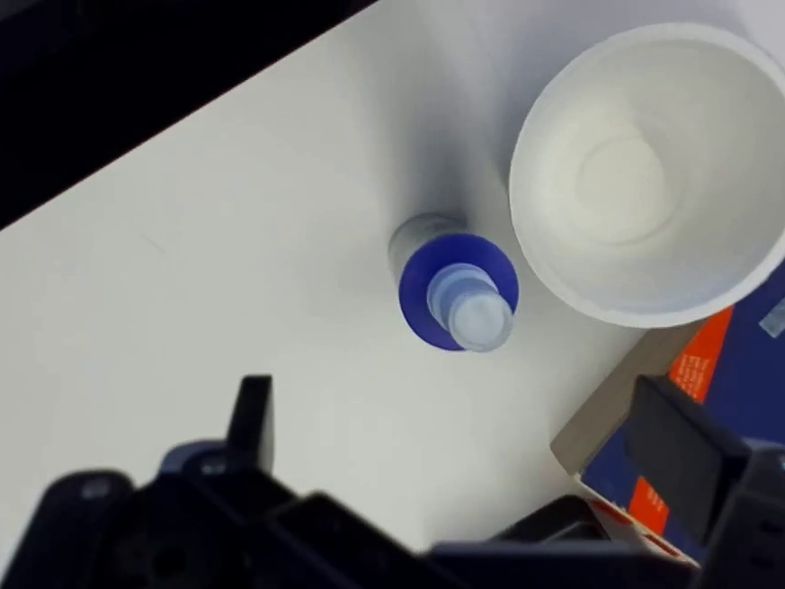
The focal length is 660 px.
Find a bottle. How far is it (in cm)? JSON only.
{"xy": [453, 272], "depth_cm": 26.5}
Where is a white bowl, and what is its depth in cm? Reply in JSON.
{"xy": [662, 176], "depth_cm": 40.5}
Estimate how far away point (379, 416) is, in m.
0.45
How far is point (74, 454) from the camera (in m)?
0.47
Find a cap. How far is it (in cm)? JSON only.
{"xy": [469, 308], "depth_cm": 24.0}
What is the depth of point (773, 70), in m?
0.33
